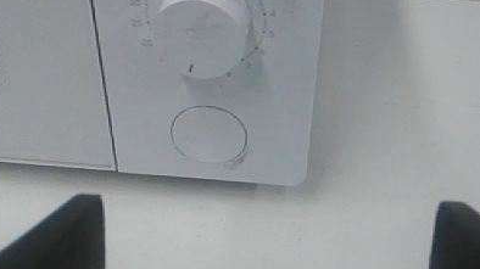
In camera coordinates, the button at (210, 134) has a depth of 11.0 inches.
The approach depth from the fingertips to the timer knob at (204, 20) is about 4.7 inches.
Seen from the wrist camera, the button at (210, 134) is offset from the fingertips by 1.0 inches to the left.
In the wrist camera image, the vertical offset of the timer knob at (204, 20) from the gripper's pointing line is 0.5 inches up.
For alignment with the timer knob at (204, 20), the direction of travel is left.
